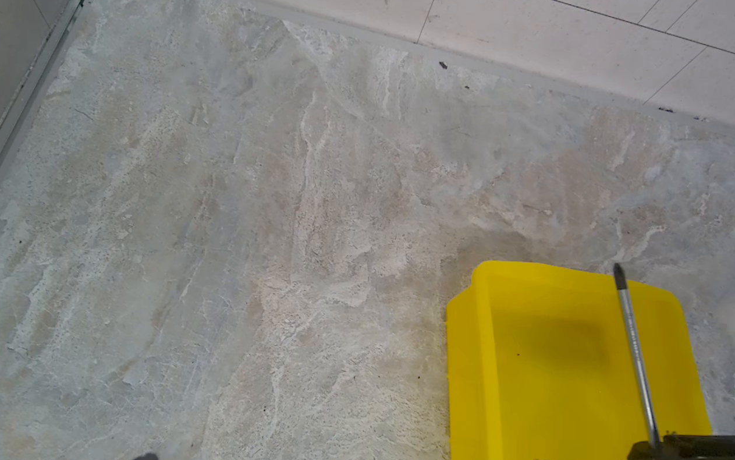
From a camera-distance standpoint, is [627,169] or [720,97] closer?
[627,169]

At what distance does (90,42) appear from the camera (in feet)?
1.223

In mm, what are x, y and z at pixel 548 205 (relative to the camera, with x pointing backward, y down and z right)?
(-427, -24, 192)

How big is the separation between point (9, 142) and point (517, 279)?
17.50 inches

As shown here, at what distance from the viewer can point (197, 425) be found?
0.889 ft

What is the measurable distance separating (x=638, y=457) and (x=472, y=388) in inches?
3.90

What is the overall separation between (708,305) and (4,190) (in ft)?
2.192

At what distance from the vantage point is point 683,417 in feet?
1.009

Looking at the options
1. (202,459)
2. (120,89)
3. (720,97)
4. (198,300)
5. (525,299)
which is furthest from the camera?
(720,97)

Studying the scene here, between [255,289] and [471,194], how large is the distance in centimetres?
23.2

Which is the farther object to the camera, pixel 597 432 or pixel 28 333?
pixel 597 432

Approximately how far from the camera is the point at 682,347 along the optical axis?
318 millimetres

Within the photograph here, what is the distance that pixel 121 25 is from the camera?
1.274 ft

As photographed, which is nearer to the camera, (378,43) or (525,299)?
(525,299)

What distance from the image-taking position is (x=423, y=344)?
33.5 cm

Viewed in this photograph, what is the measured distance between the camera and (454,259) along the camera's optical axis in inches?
14.72

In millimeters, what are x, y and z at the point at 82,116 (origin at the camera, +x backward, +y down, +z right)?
(-341, -94, -255)

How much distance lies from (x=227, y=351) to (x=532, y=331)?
26.6 cm

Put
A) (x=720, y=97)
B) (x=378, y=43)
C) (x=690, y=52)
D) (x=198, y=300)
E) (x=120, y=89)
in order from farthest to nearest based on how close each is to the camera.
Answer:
(x=720, y=97) > (x=690, y=52) > (x=378, y=43) > (x=120, y=89) > (x=198, y=300)

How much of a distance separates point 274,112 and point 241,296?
0.584 ft

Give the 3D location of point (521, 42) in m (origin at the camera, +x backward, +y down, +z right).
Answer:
(-0.497, -0.215, 0.187)

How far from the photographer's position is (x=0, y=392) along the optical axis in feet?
0.821

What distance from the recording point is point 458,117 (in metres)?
0.446
